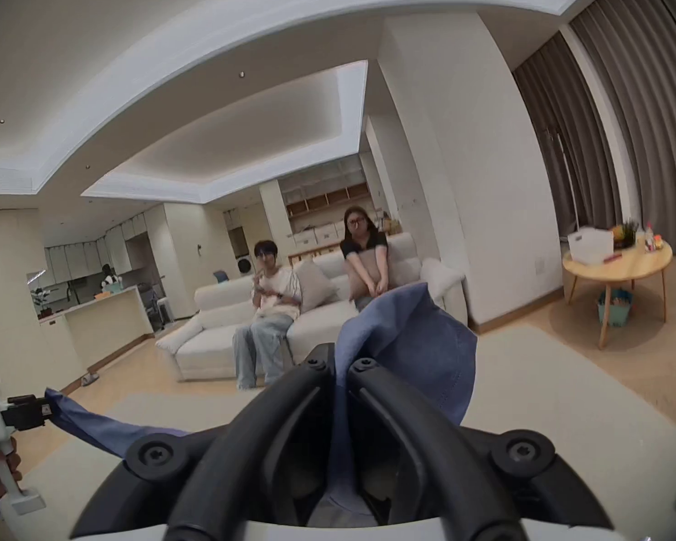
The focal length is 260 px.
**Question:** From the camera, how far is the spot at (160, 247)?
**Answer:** 440.1 cm

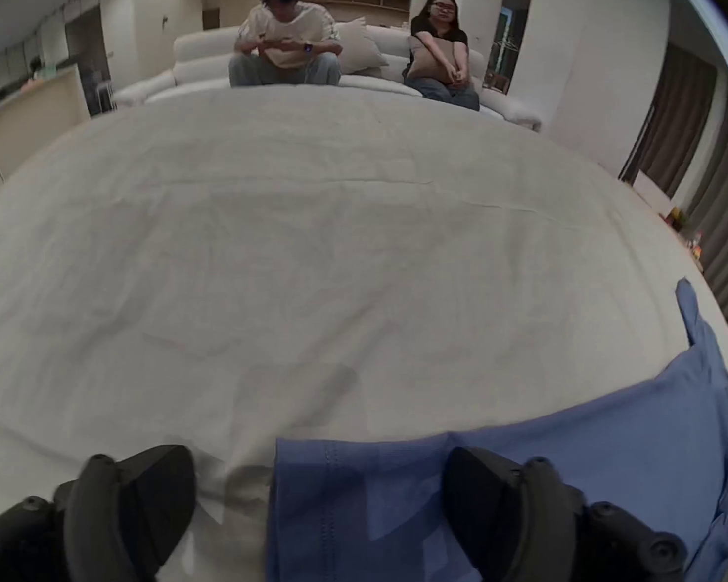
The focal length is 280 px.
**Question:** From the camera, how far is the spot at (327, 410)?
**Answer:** 10.4 cm

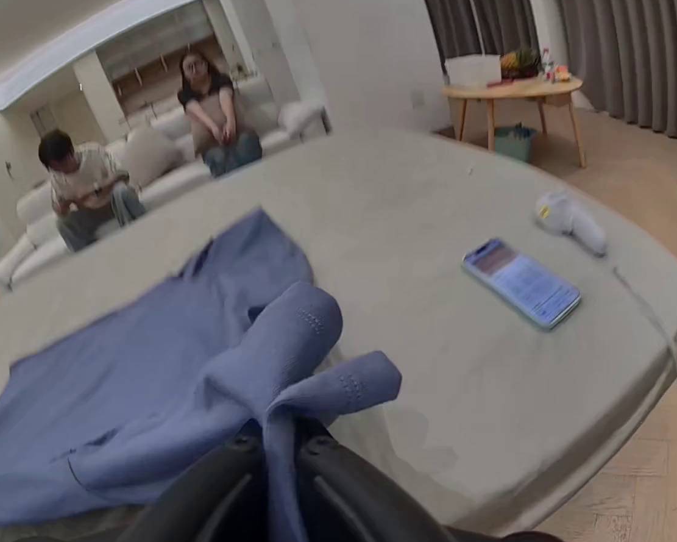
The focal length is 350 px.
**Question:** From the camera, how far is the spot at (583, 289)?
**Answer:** 34.7 cm

